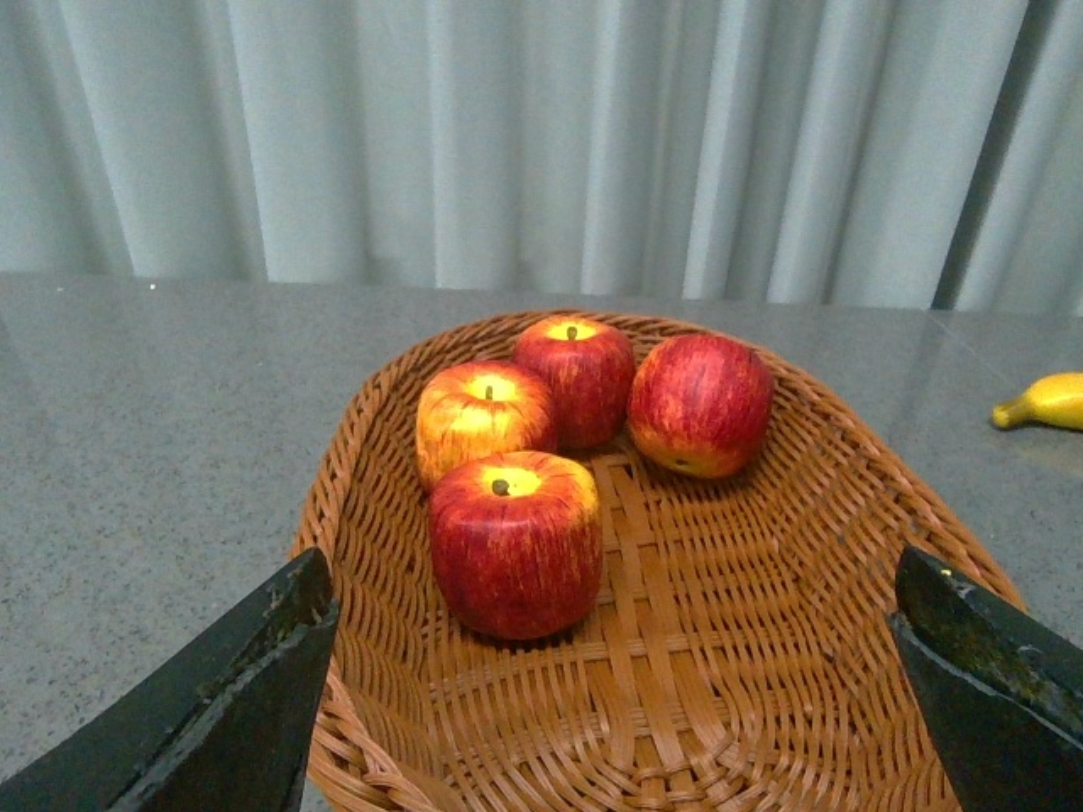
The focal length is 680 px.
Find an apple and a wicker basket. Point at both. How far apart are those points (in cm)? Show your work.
Apple: pixel (513, 516), depth ≈ 23.6 cm
Wicker basket: pixel (731, 677), depth ≈ 25.2 cm
Difference across the image ≈ 10.2 cm
Depth difference = 25.2 − 23.6 = 1.6 cm
Total distance = √(difference across the image² + depth difference²) = √(10.2² + 1.6²) = 10.3 cm
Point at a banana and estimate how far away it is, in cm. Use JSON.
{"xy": [1051, 401], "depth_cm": 44.1}
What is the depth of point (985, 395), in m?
0.495
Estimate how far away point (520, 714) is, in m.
0.235
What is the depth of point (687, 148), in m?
0.611
